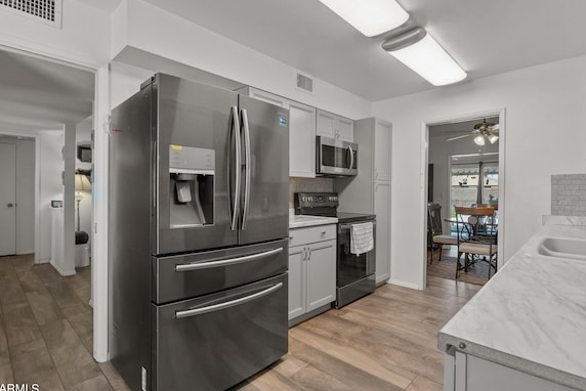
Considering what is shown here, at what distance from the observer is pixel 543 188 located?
9.89 feet

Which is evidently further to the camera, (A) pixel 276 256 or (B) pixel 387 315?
(B) pixel 387 315

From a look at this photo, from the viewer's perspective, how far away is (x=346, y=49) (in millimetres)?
2683

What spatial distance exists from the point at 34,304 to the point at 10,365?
1.37 metres

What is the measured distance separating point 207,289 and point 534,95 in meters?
3.52

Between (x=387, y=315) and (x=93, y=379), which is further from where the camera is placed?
(x=387, y=315)

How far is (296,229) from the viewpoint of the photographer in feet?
8.82

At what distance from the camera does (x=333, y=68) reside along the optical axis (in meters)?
3.11

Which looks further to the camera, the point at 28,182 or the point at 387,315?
the point at 28,182

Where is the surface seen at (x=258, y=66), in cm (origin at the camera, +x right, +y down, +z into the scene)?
(-30, -115, 274)

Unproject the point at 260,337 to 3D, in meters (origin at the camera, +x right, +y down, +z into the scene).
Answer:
(-0.21, 0.91, 2.00)

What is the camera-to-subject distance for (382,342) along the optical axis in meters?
2.49

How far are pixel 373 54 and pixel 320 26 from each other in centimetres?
72

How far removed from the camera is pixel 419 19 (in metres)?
2.22

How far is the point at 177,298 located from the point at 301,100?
7.46ft

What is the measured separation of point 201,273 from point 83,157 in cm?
526

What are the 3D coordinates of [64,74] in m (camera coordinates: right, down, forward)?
(-2.06, -1.09, 2.79)

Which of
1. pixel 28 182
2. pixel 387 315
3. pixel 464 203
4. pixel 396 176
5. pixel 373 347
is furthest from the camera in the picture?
pixel 464 203

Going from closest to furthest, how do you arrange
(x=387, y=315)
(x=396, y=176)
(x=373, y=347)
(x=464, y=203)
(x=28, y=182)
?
(x=373, y=347)
(x=387, y=315)
(x=396, y=176)
(x=28, y=182)
(x=464, y=203)

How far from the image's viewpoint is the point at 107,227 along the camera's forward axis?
7.26 ft

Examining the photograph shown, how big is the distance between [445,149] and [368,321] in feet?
20.1

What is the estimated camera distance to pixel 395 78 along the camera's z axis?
337 centimetres

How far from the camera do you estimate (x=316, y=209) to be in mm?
3598
